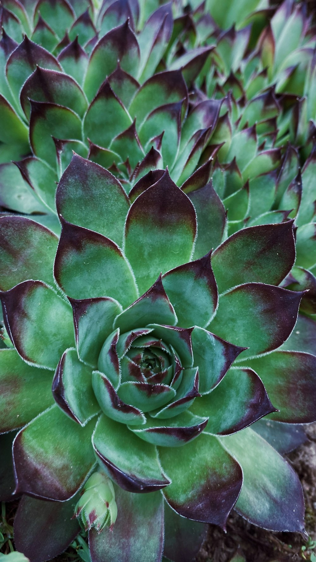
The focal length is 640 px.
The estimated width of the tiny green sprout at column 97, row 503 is 0.4 inches.
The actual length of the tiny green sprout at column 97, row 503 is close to 0.6 inches.
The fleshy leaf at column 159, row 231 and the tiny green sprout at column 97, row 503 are 2.9 inches apart.
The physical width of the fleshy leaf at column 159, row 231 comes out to 0.7 inches.
